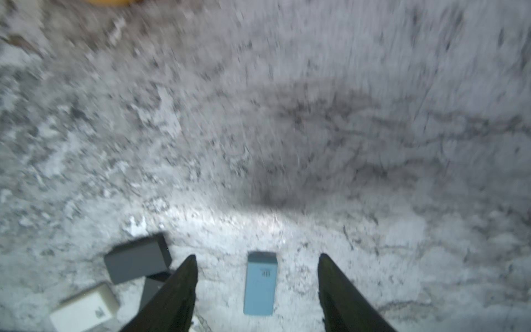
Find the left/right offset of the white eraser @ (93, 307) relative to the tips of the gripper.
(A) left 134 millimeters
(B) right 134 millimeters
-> (A) left 134 millimeters
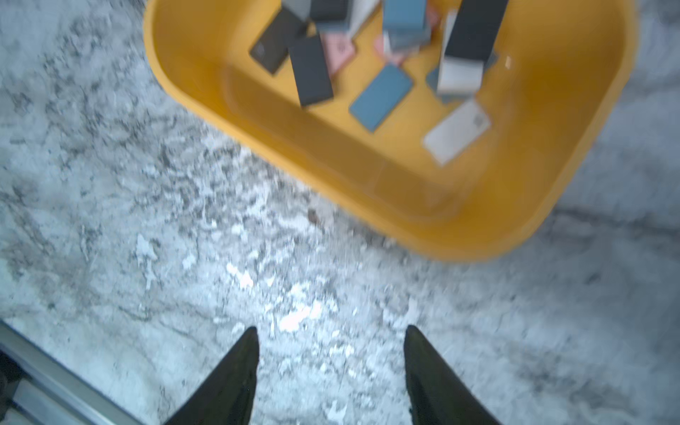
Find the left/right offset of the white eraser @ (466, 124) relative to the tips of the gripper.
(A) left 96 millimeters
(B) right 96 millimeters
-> (B) right 96 millimeters
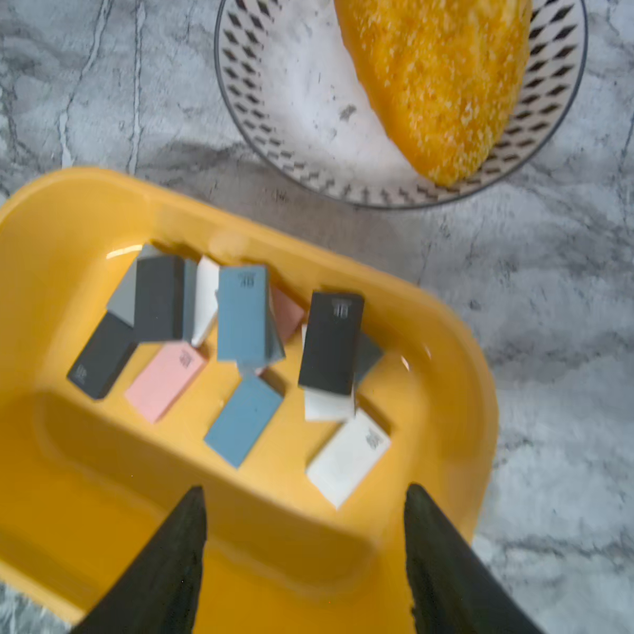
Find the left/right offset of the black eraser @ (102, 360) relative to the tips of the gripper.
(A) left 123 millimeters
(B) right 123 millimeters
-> (A) left 123 millimeters
